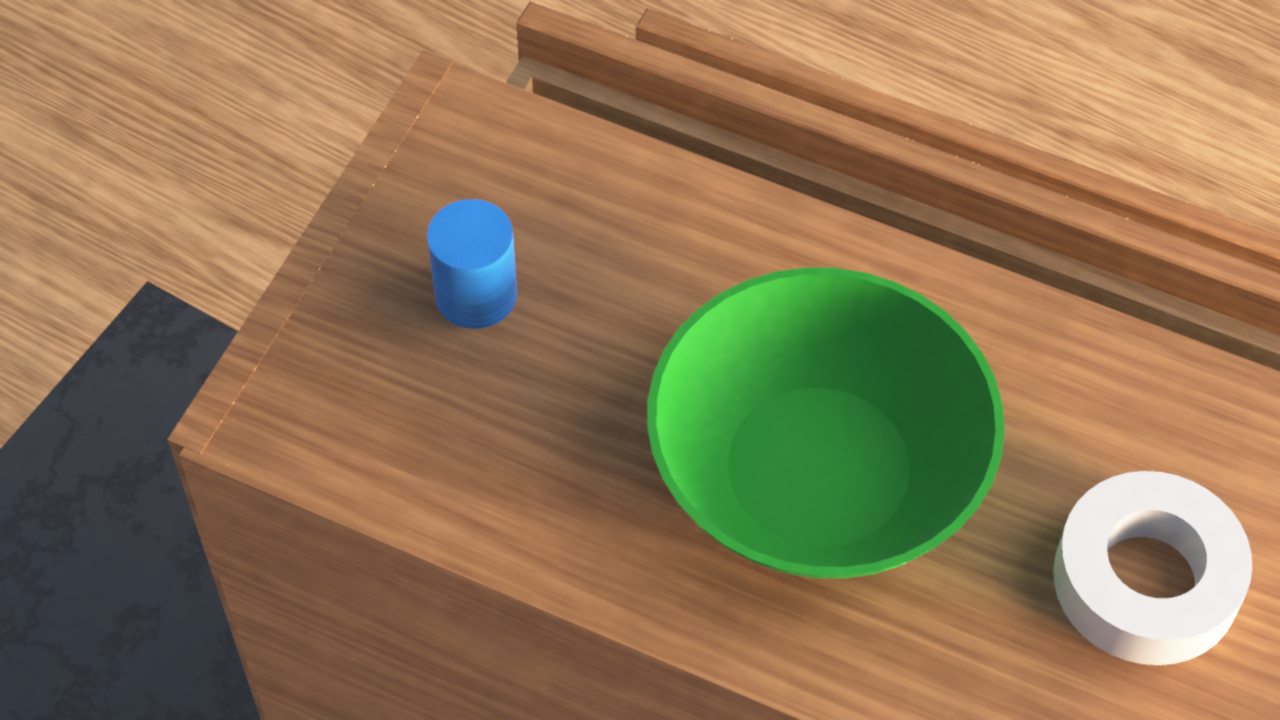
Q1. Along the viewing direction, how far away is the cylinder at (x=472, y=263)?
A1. The camera is 80.0 cm from the cylinder at (x=472, y=263).

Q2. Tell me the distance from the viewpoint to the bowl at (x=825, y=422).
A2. That's 80.7 cm.

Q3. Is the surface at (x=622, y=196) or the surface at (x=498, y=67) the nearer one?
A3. The surface at (x=622, y=196) is the nearer one.

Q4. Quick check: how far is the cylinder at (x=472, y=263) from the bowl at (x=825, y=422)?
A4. It comes to 13.1 cm.

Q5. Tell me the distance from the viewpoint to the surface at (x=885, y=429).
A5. The surface at (x=885, y=429) sits about 80.5 cm away.

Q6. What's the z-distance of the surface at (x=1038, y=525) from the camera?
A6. Roughly 79.1 cm from the viewpoint.

